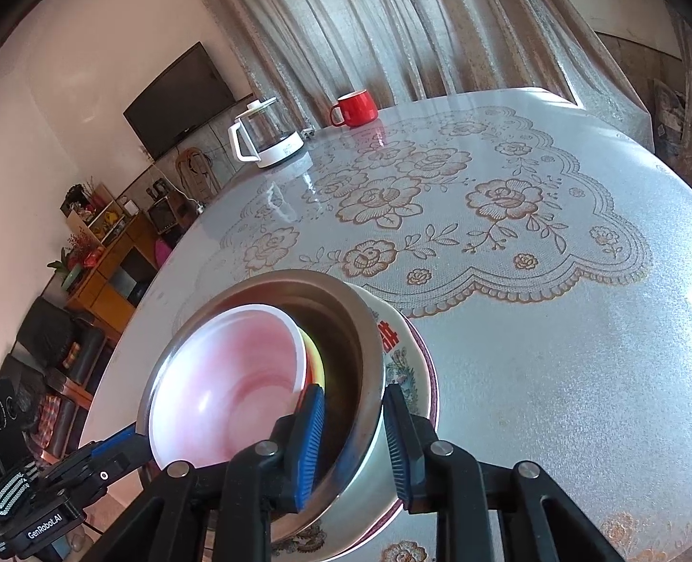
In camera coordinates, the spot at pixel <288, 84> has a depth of 158.4cm.
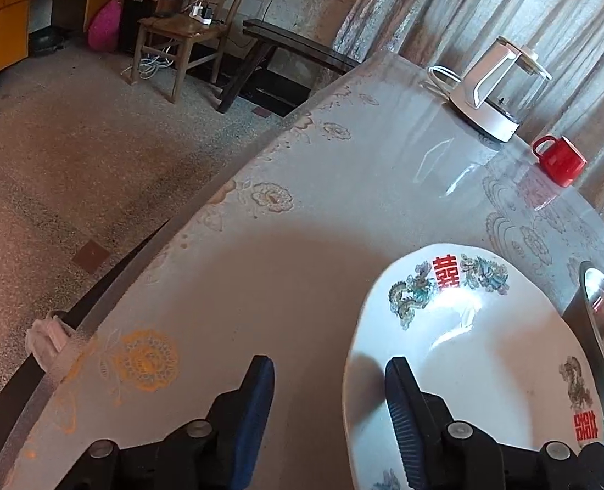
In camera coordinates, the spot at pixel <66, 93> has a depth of 142.4cm.
